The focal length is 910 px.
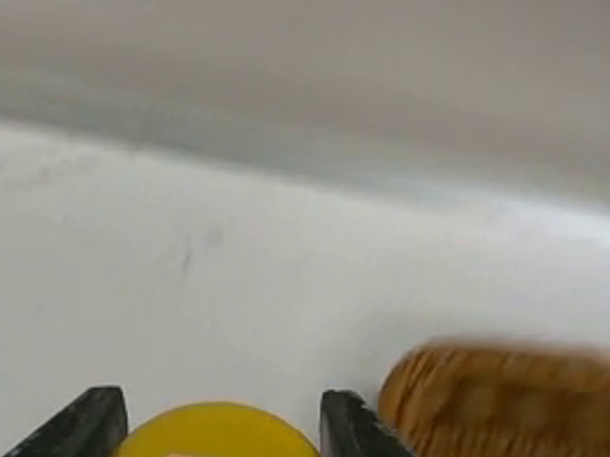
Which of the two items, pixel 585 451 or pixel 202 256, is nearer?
pixel 585 451

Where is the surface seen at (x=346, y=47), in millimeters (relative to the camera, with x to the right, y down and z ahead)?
(21, -91, 474)

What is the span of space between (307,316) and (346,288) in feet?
0.086

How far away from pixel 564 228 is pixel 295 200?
146 millimetres

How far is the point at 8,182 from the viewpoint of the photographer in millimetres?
491

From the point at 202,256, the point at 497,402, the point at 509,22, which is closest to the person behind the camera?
the point at 497,402

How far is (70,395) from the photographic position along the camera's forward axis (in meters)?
0.426

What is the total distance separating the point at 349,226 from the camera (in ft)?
1.603

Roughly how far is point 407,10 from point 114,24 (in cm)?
16.0

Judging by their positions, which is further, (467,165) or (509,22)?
(467,165)

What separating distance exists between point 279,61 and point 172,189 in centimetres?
8.9

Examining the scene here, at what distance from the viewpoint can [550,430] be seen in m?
0.413

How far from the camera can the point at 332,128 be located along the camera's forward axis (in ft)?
1.735

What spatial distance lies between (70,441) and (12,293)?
361 mm

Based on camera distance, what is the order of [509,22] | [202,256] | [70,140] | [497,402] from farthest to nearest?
[70,140]
[202,256]
[509,22]
[497,402]

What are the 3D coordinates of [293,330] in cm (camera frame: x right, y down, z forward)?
(-0.6, 5.2, 45.3)

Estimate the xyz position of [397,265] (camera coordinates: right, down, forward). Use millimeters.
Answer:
(48, 20, 477)

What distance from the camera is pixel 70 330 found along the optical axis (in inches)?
17.51

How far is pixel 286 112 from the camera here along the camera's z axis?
20.74 inches

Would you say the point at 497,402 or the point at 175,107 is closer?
the point at 497,402

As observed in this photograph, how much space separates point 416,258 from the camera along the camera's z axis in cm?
48.0

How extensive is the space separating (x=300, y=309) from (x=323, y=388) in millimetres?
44

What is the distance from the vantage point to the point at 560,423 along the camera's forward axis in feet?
1.337
